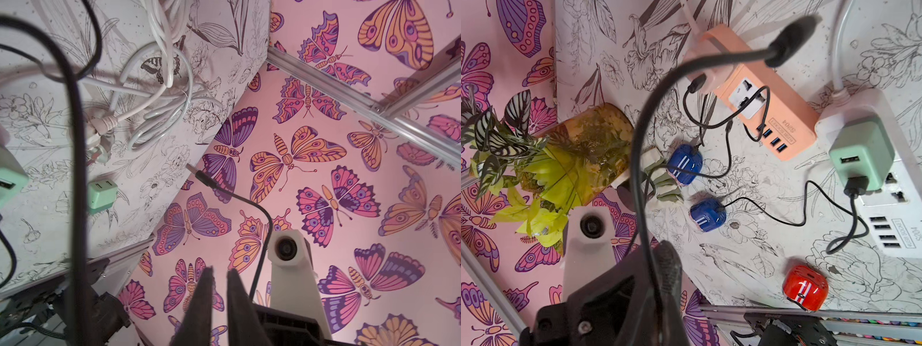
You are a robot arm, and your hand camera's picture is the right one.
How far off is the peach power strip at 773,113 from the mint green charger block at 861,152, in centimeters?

approximately 9.4 cm

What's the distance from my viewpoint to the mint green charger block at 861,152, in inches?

approximately 7.8 in

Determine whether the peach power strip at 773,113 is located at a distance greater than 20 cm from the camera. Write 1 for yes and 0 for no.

1

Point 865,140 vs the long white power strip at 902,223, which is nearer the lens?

point 865,140

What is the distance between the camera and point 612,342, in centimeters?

approximately 12.6 cm

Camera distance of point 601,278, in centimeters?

approximately 13.4 cm

